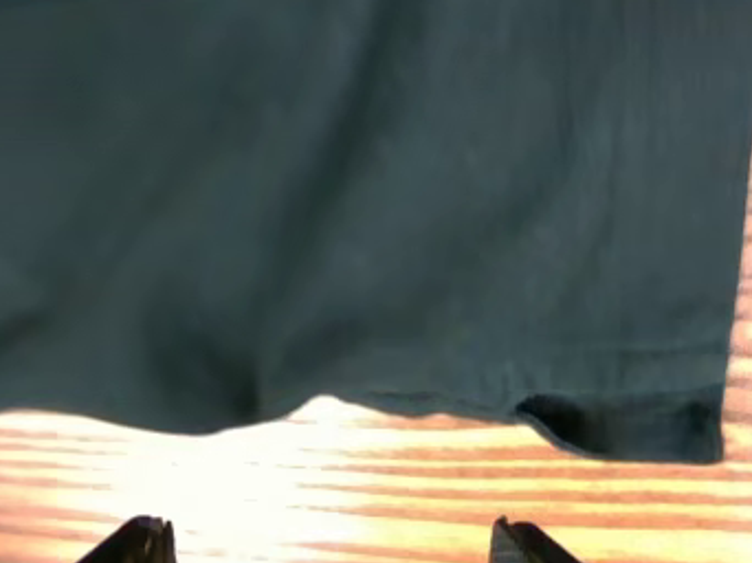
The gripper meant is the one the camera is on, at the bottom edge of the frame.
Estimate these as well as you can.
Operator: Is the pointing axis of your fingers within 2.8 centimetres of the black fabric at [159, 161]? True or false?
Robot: False
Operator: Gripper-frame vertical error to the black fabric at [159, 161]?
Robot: Up 3.1 centimetres
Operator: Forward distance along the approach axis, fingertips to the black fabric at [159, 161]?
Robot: Approximately 8.4 centimetres
